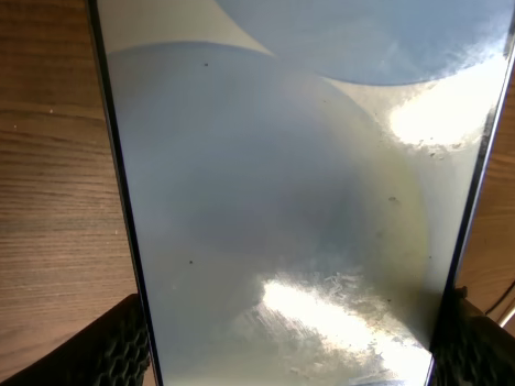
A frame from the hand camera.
Question: Looking at the wrist feed, should the fingers be moved up or down to point at the phone seen at (x=304, y=101)? Return JSON.
Answer: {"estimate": "up"}

